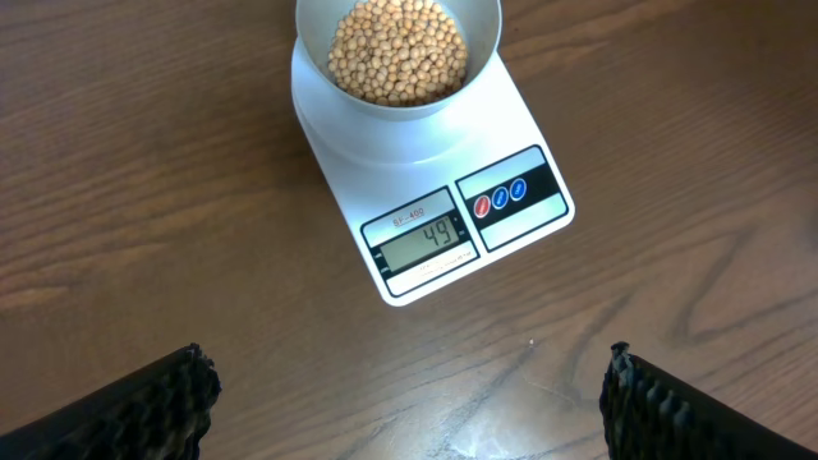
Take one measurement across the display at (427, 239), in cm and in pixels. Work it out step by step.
True size ≈ 5.1 cm
Edges: (386, 259), (453, 228)
Apparent size = √((453 − 386)² + (259 − 228)²) = 74 px
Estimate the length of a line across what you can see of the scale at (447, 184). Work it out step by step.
True size ≈ 15.1 cm
Edges: (329, 183), (520, 93)
Apparent size = √((520 − 329)² + (183 − 93)²) = 211 px
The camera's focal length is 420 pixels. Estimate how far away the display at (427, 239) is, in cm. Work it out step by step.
Distance from the camera = focal length × true size ÷ apparent size = 420 × 5.1 ÷ 74 = 28.9 cm
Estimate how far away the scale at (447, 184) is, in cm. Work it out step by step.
Distance from the camera = focal length × true size ÷ apparent size = 420 × 15.1 ÷ 211 = 30.1 cm
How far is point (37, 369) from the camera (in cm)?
27.8
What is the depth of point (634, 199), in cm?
31.6
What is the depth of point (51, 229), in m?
0.292
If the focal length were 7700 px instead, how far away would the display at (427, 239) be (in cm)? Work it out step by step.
Distance from the camera = focal length × true size ÷ apparent size = 7700 × 5.1 ÷ 74 = 530.7 cm
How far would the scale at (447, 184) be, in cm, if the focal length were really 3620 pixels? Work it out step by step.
Distance from the camera = focal length × true size ÷ apparent size = 3620 × 15.1 ÷ 211 = 259.1 cm
